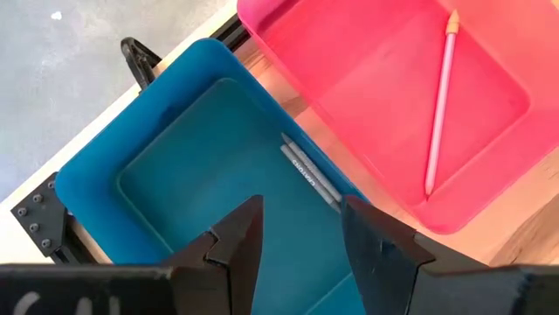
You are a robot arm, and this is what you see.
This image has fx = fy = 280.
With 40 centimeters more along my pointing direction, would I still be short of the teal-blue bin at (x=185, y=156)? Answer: no
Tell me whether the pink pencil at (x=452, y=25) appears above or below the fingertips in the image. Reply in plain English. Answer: In the image, the pink pencil at (x=452, y=25) is above the fingertips.
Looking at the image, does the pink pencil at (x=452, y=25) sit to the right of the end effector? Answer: yes
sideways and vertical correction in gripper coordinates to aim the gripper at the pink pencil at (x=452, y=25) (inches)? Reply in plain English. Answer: In the end effector's frame, pointing the fingers straight at the pink pencil at (x=452, y=25) calls for a shift of 6 inches to the right and 3 inches up.
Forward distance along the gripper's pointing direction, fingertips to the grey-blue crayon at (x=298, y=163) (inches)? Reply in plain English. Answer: For the fingertips to be even with the grey-blue crayon at (x=298, y=163), the arm must advance 7 inches.
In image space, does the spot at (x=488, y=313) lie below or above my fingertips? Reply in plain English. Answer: In the picture, the spot at (x=488, y=313) is below the fingertips.
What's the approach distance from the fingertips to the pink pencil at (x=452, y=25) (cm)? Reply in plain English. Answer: Moving straight along its axis, the tool tip reaches the level of the pink pencil at (x=452, y=25) after 21 centimeters.
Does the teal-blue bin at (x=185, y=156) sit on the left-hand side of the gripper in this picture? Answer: yes
